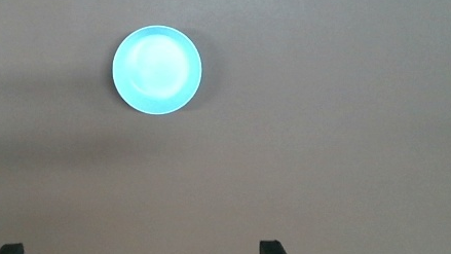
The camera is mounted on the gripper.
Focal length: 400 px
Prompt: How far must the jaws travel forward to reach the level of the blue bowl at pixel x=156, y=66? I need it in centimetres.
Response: about 41.7 cm

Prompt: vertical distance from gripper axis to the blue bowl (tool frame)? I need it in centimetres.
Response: up 6.5 cm

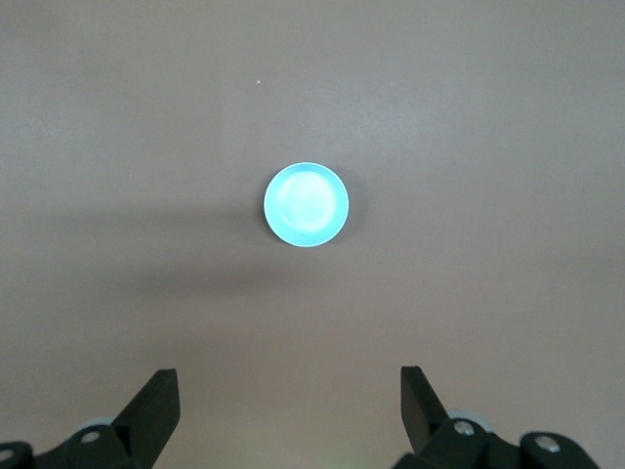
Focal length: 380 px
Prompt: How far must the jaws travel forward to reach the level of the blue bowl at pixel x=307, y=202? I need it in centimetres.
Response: about 41.8 cm

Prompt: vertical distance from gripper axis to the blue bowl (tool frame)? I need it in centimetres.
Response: up 6.2 cm

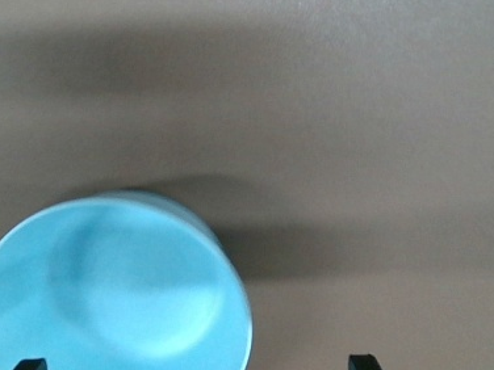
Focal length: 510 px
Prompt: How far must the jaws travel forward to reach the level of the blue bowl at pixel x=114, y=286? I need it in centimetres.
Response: about 9.9 cm

